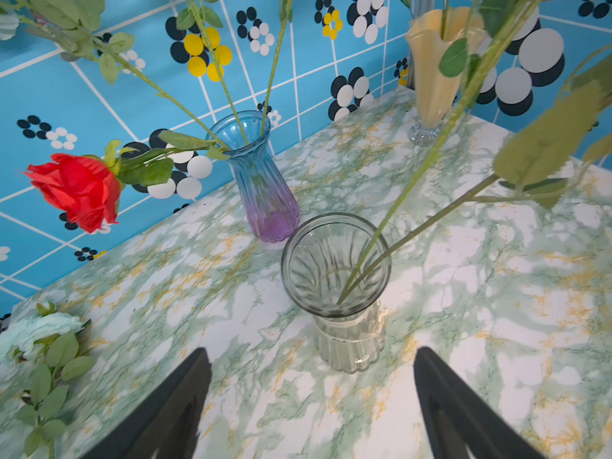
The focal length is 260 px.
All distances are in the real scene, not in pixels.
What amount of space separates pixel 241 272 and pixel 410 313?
1.001 feet

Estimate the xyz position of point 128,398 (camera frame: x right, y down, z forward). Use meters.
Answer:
(-0.272, 0.242, 0.408)

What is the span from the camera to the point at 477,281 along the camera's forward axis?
411mm

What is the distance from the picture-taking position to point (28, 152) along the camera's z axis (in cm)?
43.4

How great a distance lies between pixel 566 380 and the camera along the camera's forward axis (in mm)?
325

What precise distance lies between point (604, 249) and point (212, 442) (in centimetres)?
63.8

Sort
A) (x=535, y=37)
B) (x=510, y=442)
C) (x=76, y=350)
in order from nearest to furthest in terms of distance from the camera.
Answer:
(x=510, y=442) → (x=76, y=350) → (x=535, y=37)

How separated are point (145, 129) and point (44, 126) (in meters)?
0.146

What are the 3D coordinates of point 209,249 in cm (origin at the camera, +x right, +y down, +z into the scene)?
(-20.5, 3.7, 55.0)

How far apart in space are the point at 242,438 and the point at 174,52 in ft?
1.939

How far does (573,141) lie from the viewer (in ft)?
0.384

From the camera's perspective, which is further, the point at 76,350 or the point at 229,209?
the point at 229,209

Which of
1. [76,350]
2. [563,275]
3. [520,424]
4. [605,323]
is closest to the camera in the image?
[520,424]

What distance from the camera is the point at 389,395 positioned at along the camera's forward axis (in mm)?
350

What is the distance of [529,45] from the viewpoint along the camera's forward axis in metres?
0.533

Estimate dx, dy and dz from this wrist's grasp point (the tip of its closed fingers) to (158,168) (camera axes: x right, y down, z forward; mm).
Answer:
(-168, -111, 189)

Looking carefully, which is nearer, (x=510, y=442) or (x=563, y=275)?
(x=510, y=442)

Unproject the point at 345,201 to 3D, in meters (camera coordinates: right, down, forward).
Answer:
(0.087, -0.060, 0.559)

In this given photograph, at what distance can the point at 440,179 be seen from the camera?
1.779 feet

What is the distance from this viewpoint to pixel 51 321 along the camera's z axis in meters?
0.442

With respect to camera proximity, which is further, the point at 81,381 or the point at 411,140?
the point at 411,140

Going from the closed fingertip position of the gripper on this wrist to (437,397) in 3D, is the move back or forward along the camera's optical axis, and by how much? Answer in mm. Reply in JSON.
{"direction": "back", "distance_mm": 22}

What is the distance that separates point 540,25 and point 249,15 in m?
0.592

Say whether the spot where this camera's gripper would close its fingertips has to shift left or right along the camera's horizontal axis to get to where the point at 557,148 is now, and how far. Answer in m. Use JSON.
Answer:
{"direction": "right", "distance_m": 0.121}

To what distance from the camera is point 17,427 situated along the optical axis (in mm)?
417

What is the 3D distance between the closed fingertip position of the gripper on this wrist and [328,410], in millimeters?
312
